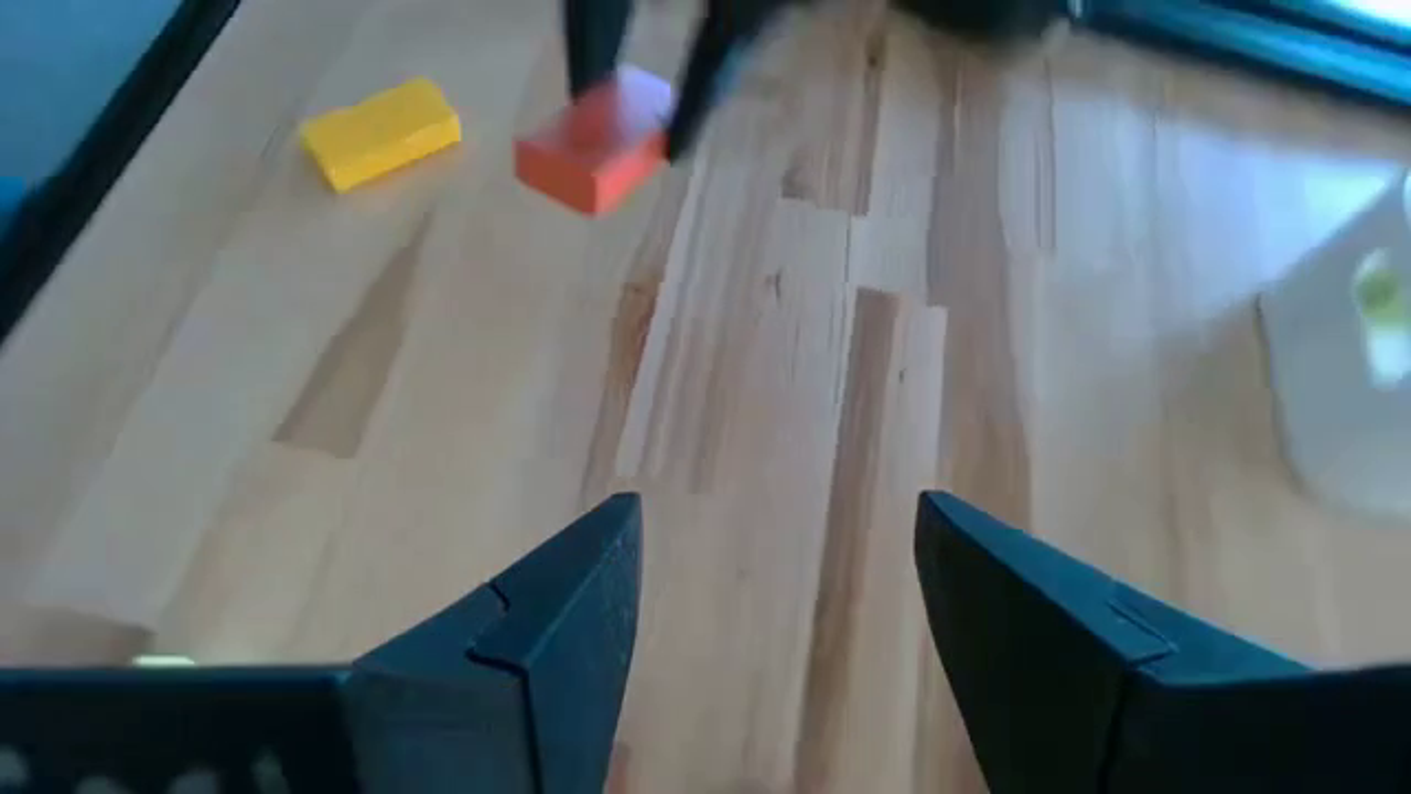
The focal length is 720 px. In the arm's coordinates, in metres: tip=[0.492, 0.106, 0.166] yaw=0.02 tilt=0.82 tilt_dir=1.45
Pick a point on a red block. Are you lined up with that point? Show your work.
Red block: at (596, 153)
Spot straight below the gripper: (676, 648)
Offset right in the picture ≈ -0.038 m
Offset up in the picture ≈ 0.130 m
Picture right, in the arm's axes = (cos(yaw), sin(yaw)) = (cos(0.02), sin(0.02)) = (1.000, 0.020)
Picture up, in the arm's axes = (-sin(yaw), cos(yaw)) = (-0.020, 1.000)
Move = offset right · picture right + offset up · picture up = -0.038 · (1.000, 0.020) + 0.130 · (-0.020, 1.000) = (-0.041, 0.129) m
Goal = tip + move = (0.492, 0.106) + (-0.041, 0.129) = (0.451, 0.235) m
Length of the move = √((-0.041)² + 0.129²) = 0.135 m
Lined up (within 0.02 m)? 0.135 ≥ 0.02, so no
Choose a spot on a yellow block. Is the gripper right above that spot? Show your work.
Yellow block: at (364, 140)
Spot straight below the gripper: (676, 648)
Offset right in the picture ≈ -0.143 m
Offset up in the picture ≈ 0.201 m
Picture right, in the arm's axes = (cos(yaw), sin(yaw)) = (cos(0.02), sin(0.02)) = (1.000, 0.020)
Picture up, in the arm's axes = (-sin(yaw), cos(yaw)) = (-0.020, 1.000)
Move = offset right · picture right + offset up · picture up = -0.143 · (1.000, 0.020) + 0.201 · (-0.020, 1.000) = (-0.147, 0.198) m
Goal = tip + move = (0.492, 0.106) + (-0.147, 0.198) = (0.345, 0.304) m
Length of the move = √((-0.147)² + 0.198²) = 0.247 m
Lined up (within 0.02 m)? 0.247 ≥ 0.02, so no
